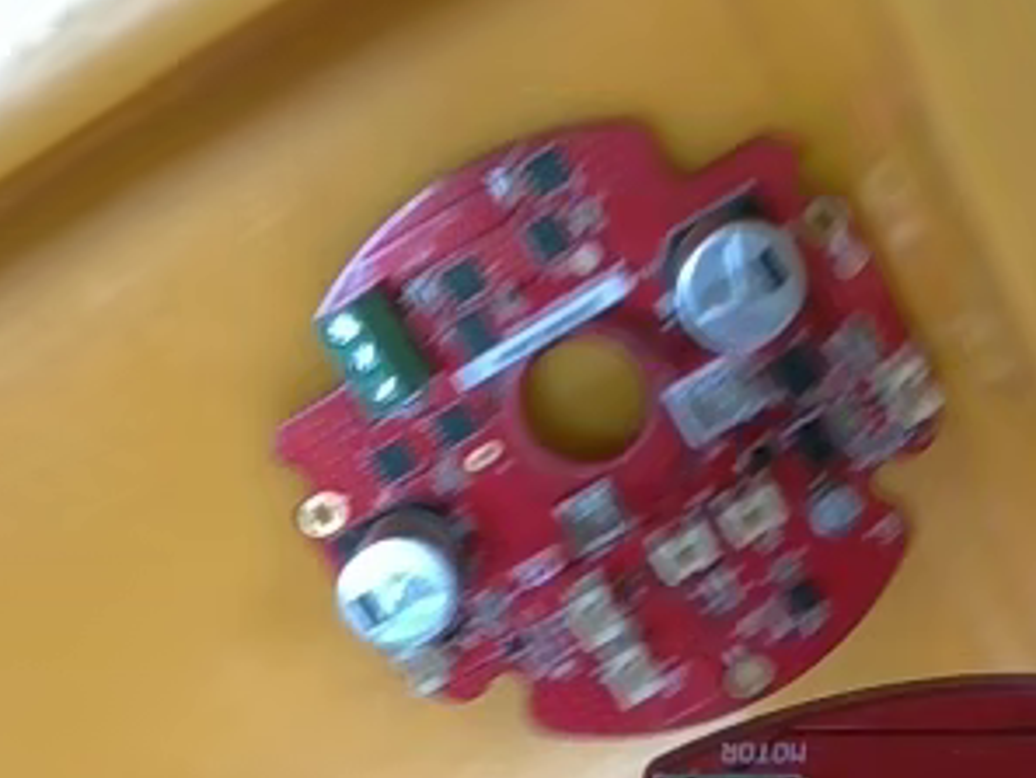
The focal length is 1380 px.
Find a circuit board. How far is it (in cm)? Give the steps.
Pixel: (744, 511)
Opposite edges: (337, 569), (886, 294)
Span in pixels = √((886 - 337)² + (569 - 294)²) = 614 px
Actual span ≈ 8.6 cm
Depth = focal length · actual span / span in pixels = 1380 · 8.6 / 614 = 19.3 cm
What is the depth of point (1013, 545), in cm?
21.3
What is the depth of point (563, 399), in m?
0.203
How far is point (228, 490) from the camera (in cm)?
21.0
